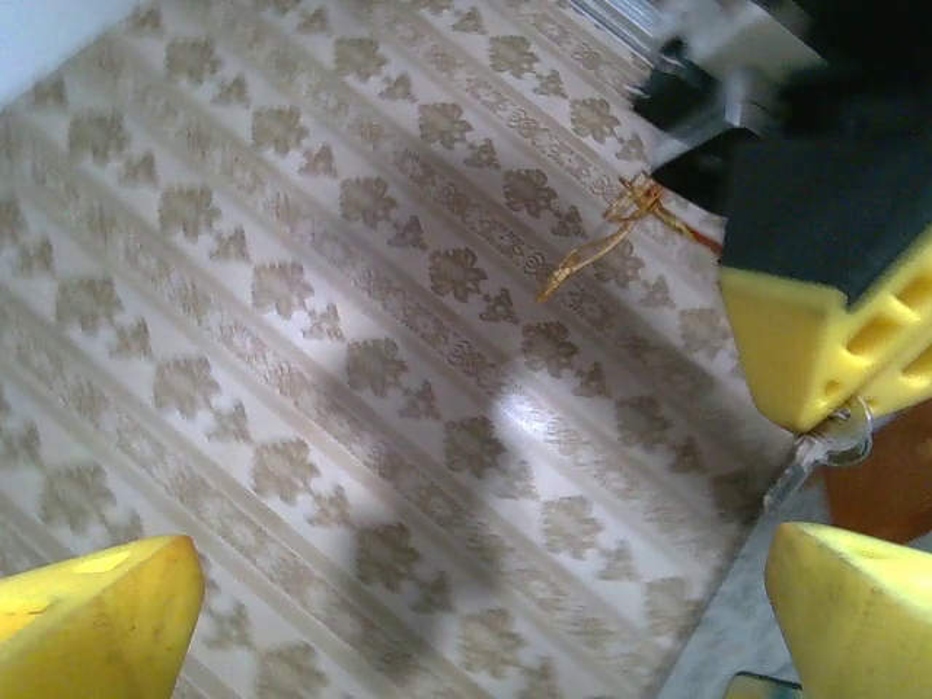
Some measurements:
<question>Sideways, where's the key compared to the fingertips? Round it. Don't use digits.</question>
<answer>Eight centimetres to the right</answer>
<question>Given the gripper's current pointing direction, how far ahead of the fingertips is the key? Round it. Don't use digits.</question>
<answer>Four centimetres</answer>
